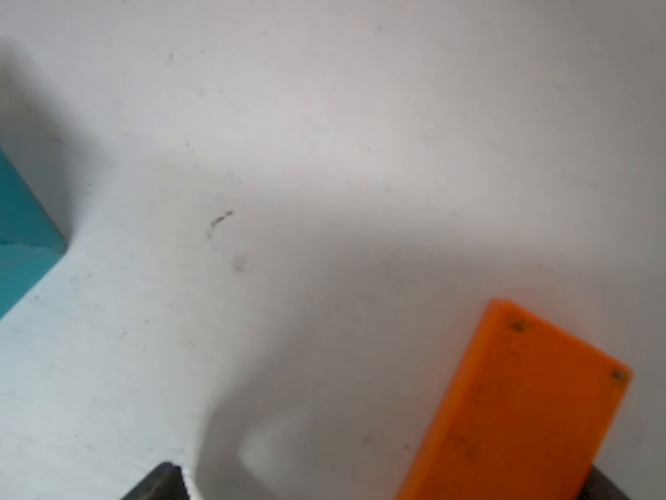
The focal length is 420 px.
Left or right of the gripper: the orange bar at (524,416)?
right
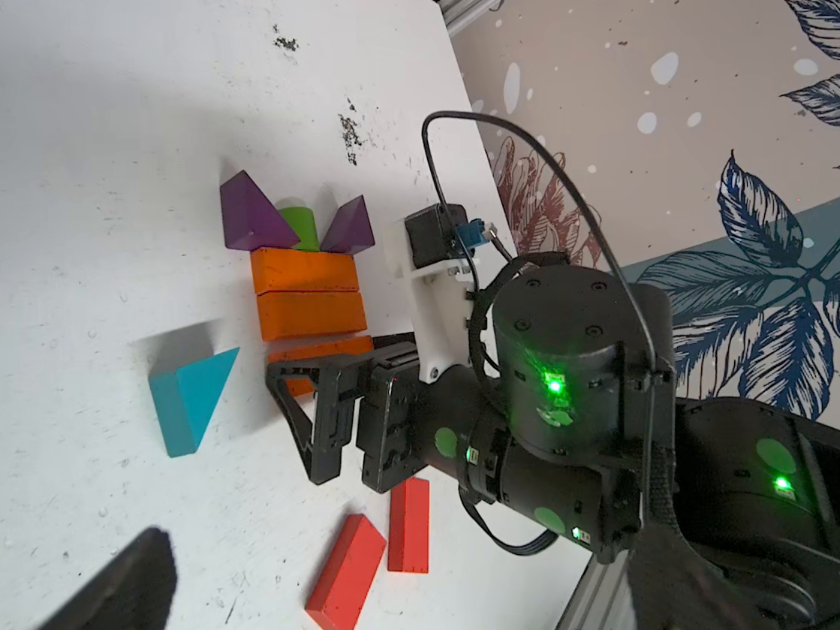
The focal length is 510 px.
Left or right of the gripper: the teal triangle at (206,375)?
left
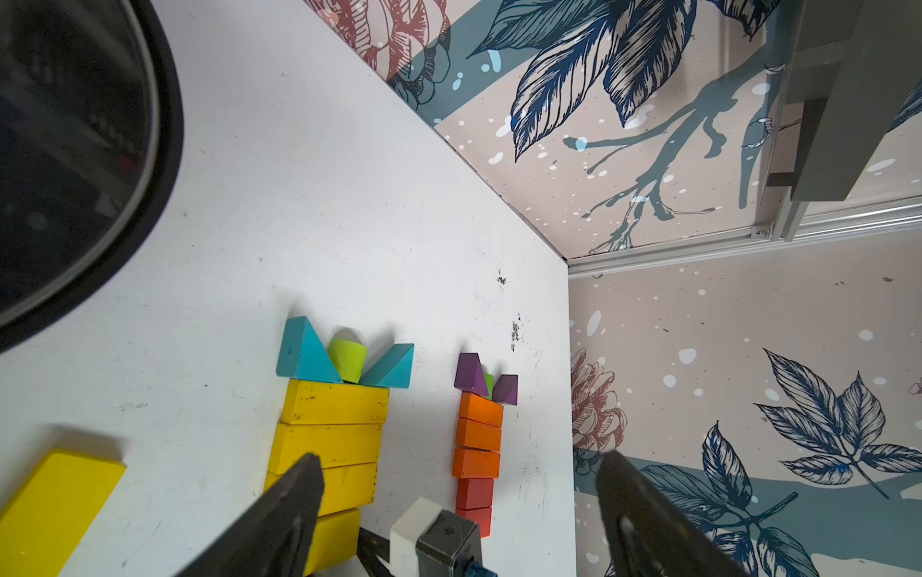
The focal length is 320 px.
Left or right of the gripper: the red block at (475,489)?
right
